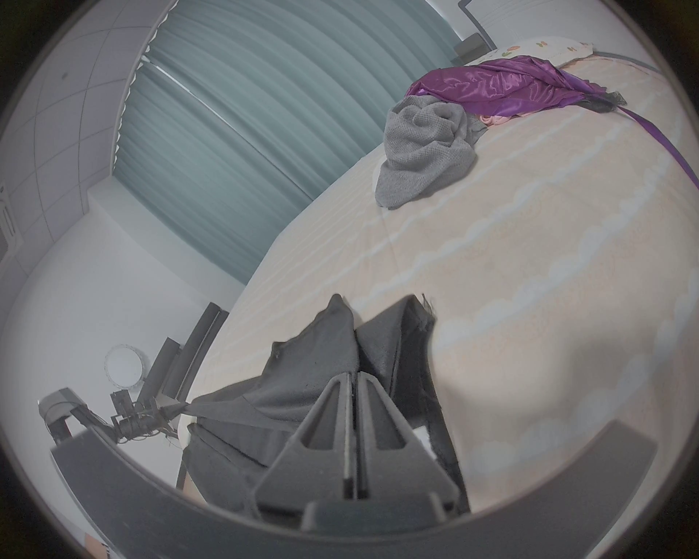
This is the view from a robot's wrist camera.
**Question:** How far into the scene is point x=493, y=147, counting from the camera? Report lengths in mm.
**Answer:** 191 millimeters

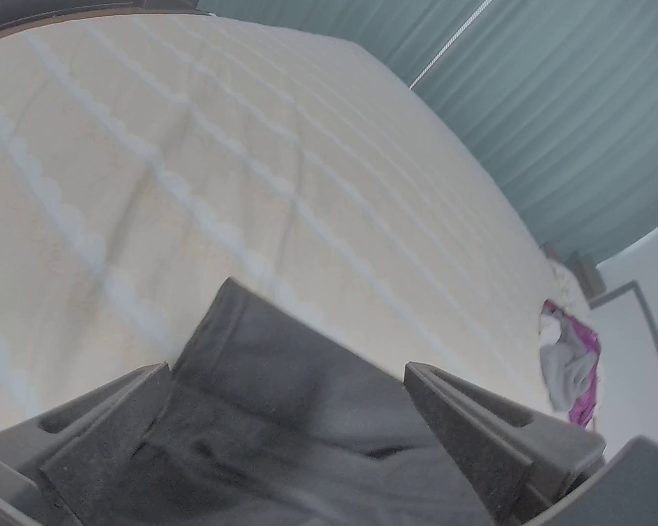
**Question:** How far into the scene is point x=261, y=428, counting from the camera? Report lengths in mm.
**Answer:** 129 millimeters

